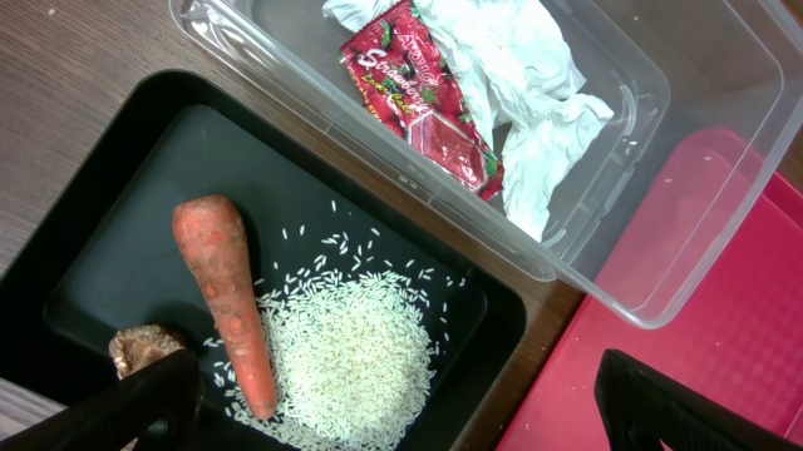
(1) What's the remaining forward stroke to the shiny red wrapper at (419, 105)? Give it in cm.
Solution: 19.8cm
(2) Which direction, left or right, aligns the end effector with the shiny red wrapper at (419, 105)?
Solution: Right
